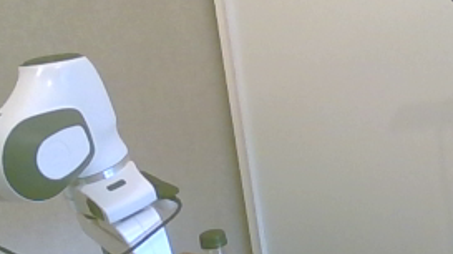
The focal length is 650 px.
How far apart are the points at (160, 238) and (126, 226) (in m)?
0.040
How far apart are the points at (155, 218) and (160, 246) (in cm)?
3.2
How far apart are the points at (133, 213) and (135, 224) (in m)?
0.013
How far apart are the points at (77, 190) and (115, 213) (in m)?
0.064
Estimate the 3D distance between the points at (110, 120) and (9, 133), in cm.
12.8
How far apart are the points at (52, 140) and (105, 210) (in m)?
0.098
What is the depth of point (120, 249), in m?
0.774
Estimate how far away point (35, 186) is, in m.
0.640
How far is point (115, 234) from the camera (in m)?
0.769
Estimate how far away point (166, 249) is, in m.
0.736
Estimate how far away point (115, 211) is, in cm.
70.3
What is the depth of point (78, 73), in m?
0.697
